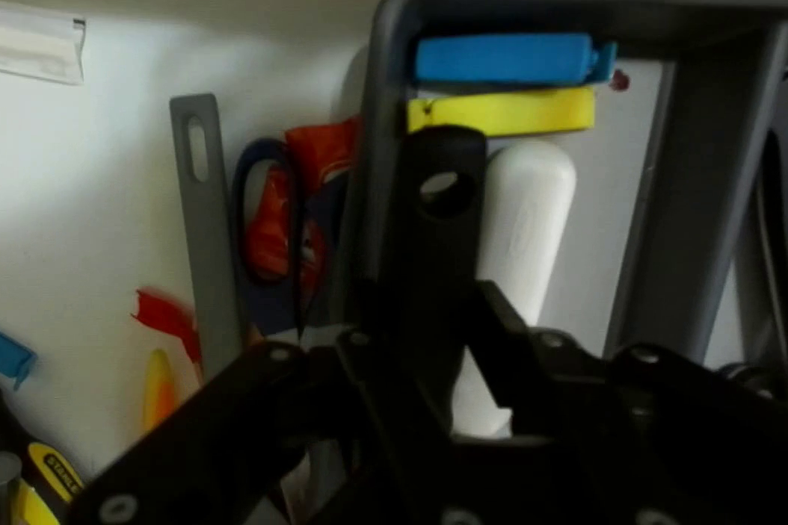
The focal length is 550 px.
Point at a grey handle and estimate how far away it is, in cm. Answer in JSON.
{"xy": [205, 226], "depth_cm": 22.7}
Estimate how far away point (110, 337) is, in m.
0.27
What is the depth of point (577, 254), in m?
0.21
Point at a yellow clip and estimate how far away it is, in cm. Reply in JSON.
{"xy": [513, 110], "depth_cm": 18.4}
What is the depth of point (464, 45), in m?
0.17
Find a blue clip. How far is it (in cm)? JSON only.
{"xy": [500, 58], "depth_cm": 16.9}
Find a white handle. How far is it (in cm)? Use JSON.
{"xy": [527, 211], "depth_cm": 18.5}
